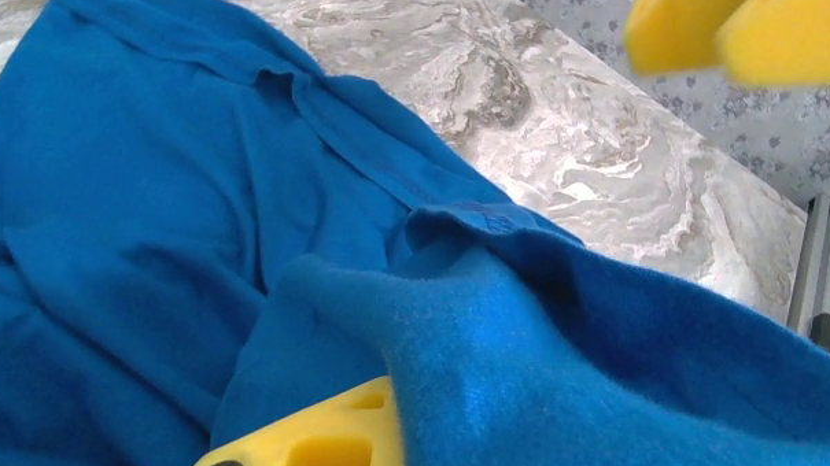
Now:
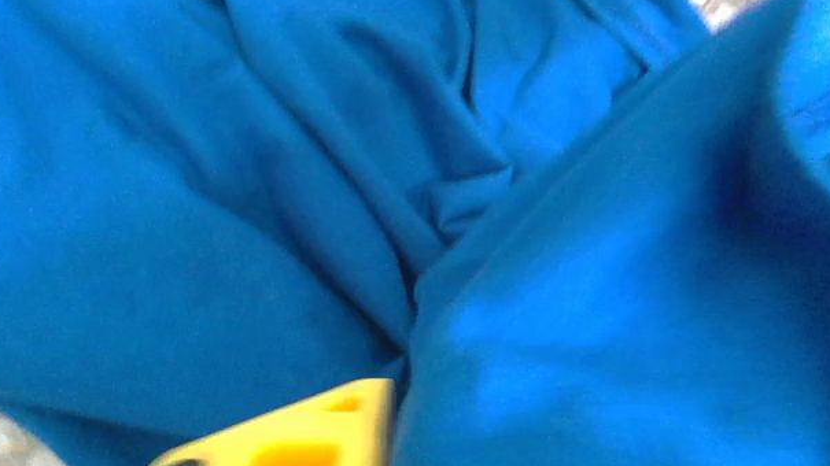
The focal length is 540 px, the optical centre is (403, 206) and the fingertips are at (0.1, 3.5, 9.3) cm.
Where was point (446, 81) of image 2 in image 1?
[237, 275]
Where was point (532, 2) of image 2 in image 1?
[306, 174]
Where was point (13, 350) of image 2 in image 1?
out of view
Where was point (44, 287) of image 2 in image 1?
out of view
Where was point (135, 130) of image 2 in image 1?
out of view
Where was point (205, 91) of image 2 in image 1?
[3, 347]
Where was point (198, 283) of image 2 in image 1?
out of view
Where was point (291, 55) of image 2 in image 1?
[82, 295]
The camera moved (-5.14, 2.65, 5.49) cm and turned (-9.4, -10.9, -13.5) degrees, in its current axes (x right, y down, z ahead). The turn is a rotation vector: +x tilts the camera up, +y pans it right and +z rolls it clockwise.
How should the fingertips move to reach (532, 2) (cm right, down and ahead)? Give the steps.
In image 1: (306, 174)
Lens distortion: small
With the camera's turn undone = (306, 174) rotated by (9.4, 10.9, 13.5) degrees = (429, 75)
Disparity in x = 429 - 532 = -103 px
Pixels from centre = 429 - 403 = 26 px
Depth = (focal length * move right - pixels from centre * move ahead) / disparity = (540 * (-5.14) - 26 * 5.49) / (-103) = (-2775.6 - 142.74) / (-103) = -2918.34 / (-103) = 28.3 cm
Right of the camera = (x - centre x) * depth / focal length = (532 - 403) * 28.3 / 540 = 6.8 cm
Down from the camera = (y - centre y) * depth / focal length = (2 - 206) * 28.3 / 540 = -10.7 cm
From the fingertips = (right, down, depth) - fingertips = (6.8, -10.7, 28.3) - (0.1, 3.5, 9.3) = (6.7, -14.2, 19.0) cm
Between the fingers? no
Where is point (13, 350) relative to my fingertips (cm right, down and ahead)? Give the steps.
In image 1: out of view, so can't triangulate
Depth ≈ 15.1 cm
Right of the camera ≈ -11.1 cm
Down from the camera ≈ 4.1 cm
From the fingertips = (right, down, depth) - fingertips = (-11.1, 4.1, 15.1) - (0.1, 3.5, 9.3) = (-11.2, 0.6, 5.8) cm
Between the fingers? no
